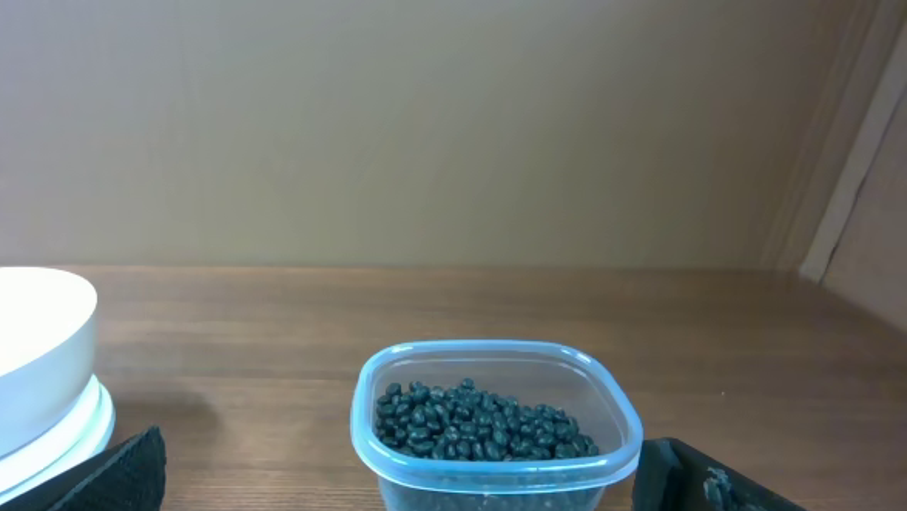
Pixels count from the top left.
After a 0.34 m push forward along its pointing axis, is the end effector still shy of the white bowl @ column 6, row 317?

nope

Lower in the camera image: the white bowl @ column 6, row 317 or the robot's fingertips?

the robot's fingertips

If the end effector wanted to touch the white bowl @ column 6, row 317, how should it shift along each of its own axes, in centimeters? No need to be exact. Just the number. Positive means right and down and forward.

[-30, 11, 24]

